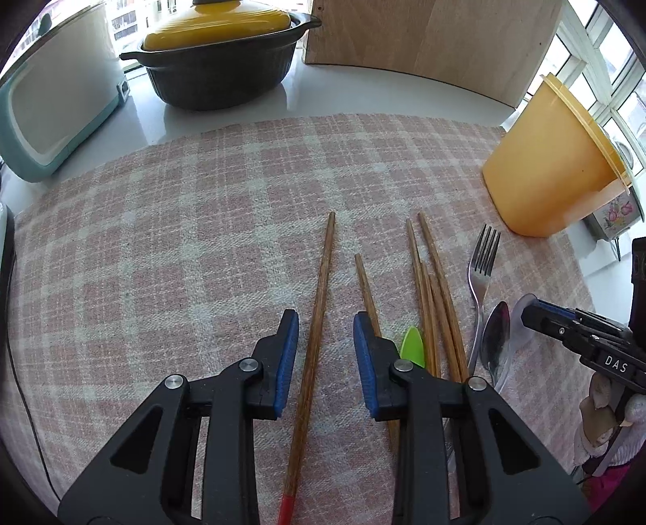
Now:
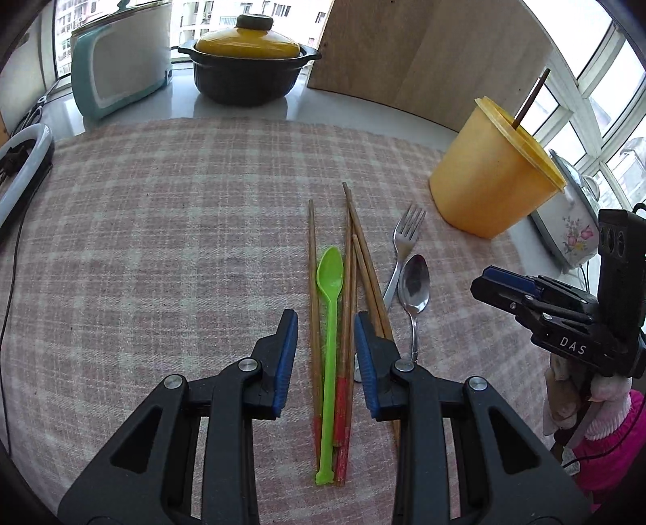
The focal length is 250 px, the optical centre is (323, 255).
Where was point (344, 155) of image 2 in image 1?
[384, 160]
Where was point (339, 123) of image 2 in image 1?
[361, 109]
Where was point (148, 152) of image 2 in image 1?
[111, 216]
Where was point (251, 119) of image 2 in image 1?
[242, 126]
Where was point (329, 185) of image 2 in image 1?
[378, 216]
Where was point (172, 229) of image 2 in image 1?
[177, 346]
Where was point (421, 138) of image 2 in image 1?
[455, 112]
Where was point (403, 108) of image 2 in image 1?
[424, 74]
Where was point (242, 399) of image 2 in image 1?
on the gripper
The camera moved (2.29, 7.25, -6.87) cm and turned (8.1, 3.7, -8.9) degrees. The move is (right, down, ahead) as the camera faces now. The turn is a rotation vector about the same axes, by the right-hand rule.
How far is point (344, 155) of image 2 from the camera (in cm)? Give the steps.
Same point in image 1: (384, 160)
Lens distortion: too large to triangulate
Depth ≈ 27.5 cm
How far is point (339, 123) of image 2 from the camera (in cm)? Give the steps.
Same point in image 1: (361, 109)
Lens distortion: too large to triangulate
Depth ≈ 31.5 cm
